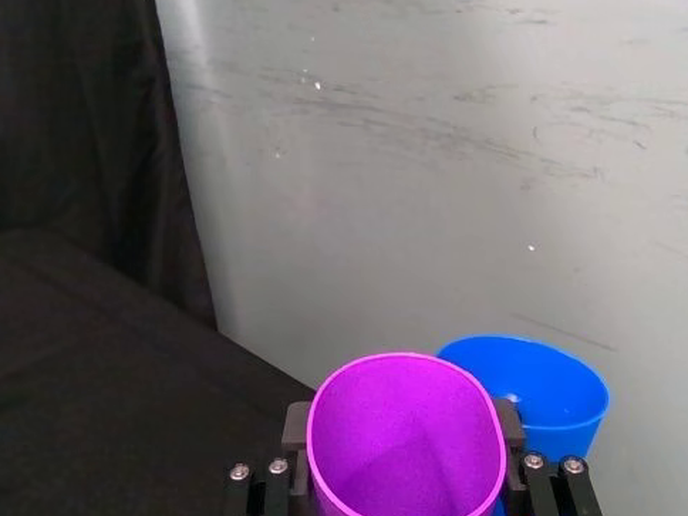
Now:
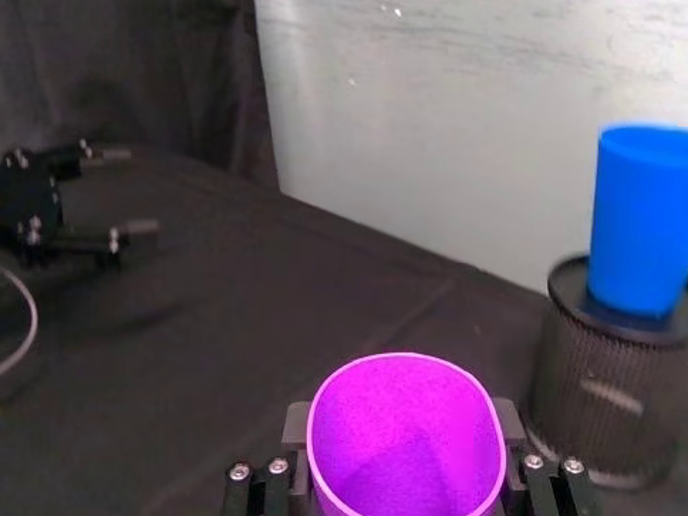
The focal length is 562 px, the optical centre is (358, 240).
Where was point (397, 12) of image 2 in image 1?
[317, 85]
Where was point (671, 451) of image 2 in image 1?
out of view
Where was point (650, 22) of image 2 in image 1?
[576, 113]
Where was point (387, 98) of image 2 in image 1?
[312, 175]
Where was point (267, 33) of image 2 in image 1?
[190, 99]
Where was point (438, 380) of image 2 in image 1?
moved
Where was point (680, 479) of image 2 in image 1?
out of view
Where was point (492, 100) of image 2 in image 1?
[418, 185]
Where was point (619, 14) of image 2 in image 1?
[543, 103]
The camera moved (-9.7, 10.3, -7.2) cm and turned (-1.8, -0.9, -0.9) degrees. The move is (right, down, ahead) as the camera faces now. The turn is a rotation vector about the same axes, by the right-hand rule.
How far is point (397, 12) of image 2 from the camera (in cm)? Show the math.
In image 1: (317, 85)
Lens distortion: small
With the camera's turn undone = (317, 85) rotated by (1.8, 0.9, 0.9) degrees = (328, 65)
Parallax in x = 328 - 397 = -69 px
Pixels from centre = 328 - 358 = -30 px
Depth = (focal length * move right - pixels from centre * move ahead) / parallax = (562 * (-9.7) - (-30) * (-7.2)) / (-69) = (-5451.4 - 216) / (-69) = -5667.4 / (-69) = 82.1 cm
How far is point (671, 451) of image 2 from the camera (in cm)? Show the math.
In image 1: out of view, so can't triangulate
Estimated depth ~ 30.9 cm
